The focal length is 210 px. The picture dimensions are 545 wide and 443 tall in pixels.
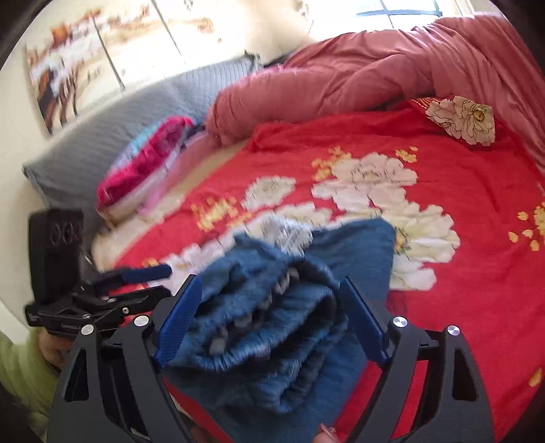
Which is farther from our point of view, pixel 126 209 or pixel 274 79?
pixel 126 209

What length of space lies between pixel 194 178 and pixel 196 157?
22.7cm

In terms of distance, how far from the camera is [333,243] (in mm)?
191

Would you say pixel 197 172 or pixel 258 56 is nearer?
pixel 197 172

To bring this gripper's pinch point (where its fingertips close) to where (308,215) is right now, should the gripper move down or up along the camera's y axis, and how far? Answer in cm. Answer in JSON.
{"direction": "up", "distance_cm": 5.0}

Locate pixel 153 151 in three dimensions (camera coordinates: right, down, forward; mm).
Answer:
(-523, -324, 791)

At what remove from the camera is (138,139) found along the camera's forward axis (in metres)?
0.814

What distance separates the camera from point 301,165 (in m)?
0.440

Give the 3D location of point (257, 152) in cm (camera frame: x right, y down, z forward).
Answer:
(-4.3, -22.6, 62.8)

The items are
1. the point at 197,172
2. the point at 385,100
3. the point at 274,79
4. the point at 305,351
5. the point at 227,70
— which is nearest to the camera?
the point at 305,351

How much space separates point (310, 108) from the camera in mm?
526

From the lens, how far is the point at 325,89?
0.480 metres

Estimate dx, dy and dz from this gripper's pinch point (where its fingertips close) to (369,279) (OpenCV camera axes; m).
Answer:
(0.075, 0.007, 0.016)

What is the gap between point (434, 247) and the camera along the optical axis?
16.8 cm

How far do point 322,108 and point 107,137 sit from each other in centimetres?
110.3

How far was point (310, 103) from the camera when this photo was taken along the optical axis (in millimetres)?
520

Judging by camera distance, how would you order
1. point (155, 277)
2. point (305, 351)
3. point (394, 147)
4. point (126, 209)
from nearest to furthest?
1. point (305, 351)
2. point (155, 277)
3. point (394, 147)
4. point (126, 209)

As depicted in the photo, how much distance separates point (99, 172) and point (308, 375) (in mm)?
1213

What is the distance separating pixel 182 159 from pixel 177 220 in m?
0.589

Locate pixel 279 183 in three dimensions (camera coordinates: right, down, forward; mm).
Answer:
(18, -82, 412)

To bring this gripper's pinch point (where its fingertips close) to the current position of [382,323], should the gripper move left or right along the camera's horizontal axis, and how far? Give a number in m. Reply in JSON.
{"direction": "right", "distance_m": 0.045}

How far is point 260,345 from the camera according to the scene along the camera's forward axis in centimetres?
11.3

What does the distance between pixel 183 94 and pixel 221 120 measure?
0.685m

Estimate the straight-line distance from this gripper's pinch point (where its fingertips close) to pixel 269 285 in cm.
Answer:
1.5

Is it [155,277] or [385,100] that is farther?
[385,100]

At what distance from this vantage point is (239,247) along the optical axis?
219 millimetres

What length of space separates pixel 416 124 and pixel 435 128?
1.84 inches
